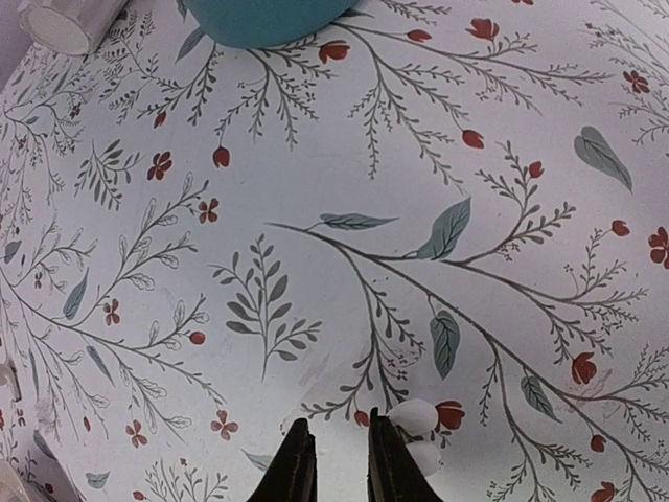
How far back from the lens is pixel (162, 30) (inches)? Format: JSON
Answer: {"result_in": 7.8}
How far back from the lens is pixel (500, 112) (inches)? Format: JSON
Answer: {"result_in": 5.1}
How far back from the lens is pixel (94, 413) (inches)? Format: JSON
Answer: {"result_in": 5.8}
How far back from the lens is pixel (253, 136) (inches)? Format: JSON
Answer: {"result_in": 6.1}
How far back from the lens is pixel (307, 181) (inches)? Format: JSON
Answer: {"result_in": 5.6}
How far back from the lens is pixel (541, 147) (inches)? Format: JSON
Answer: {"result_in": 4.8}
